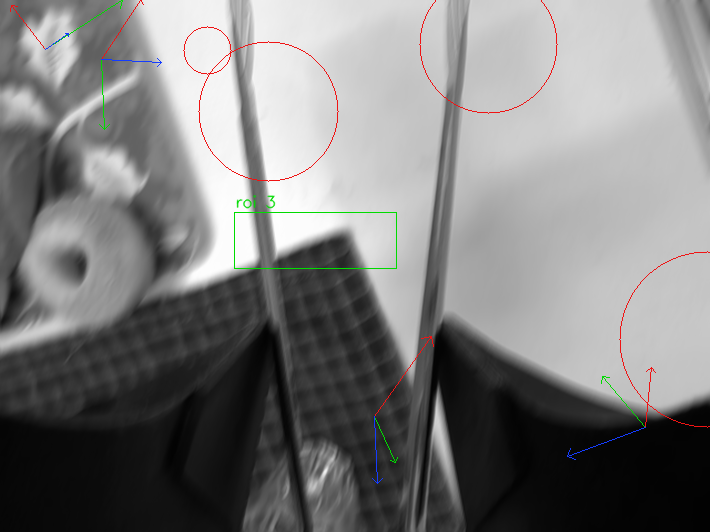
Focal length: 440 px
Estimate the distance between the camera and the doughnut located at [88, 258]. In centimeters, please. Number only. 28.2
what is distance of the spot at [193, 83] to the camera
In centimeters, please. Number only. 31.6
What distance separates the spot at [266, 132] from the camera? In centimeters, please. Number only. 31.4
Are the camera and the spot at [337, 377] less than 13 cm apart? Nope.
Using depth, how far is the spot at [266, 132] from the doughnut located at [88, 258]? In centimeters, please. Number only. 14.7
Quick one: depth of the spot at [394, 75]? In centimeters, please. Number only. 30.5
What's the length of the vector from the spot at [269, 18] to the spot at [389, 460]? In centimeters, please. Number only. 33.1
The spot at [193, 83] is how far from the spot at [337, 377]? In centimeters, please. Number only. 23.8
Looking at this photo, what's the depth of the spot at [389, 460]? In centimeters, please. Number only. 31.8
